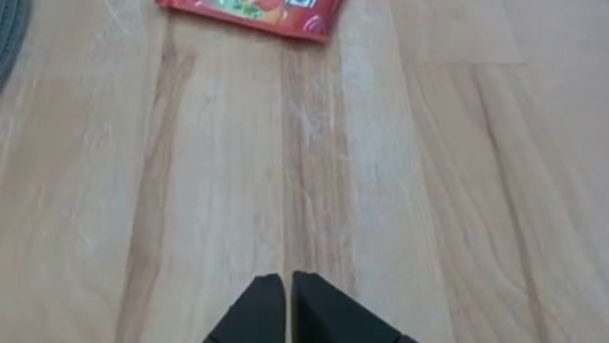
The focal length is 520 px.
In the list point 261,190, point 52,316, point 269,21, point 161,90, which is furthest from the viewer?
point 269,21

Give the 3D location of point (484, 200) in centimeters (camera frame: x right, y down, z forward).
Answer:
(5.7, 1.0, 17.6)

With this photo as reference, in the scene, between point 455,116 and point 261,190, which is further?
point 455,116

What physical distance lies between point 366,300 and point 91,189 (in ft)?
0.311

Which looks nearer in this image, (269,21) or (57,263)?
(57,263)

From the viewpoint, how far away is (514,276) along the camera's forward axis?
0.161 meters

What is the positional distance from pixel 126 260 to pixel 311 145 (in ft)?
0.241

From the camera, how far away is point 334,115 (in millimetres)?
193

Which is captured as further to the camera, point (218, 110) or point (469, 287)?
point (218, 110)

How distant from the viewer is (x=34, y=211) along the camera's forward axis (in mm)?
159

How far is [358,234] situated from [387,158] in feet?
0.105

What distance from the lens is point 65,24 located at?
0.212 metres

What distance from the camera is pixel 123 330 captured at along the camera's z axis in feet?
0.459

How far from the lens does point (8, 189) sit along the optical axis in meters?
0.163

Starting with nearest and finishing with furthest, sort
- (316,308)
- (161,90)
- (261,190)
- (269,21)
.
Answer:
(316,308), (261,190), (161,90), (269,21)

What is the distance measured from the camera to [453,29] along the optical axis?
22.4cm

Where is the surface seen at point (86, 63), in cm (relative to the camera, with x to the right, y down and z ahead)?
(-8.7, -4.3, 19.9)

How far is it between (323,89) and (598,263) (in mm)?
105

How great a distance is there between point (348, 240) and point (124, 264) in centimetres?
6.9

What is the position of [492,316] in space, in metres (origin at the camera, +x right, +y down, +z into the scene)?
(0.052, 0.041, 0.153)

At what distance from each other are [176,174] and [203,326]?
0.175ft

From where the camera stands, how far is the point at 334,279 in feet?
0.509

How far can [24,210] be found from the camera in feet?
0.521
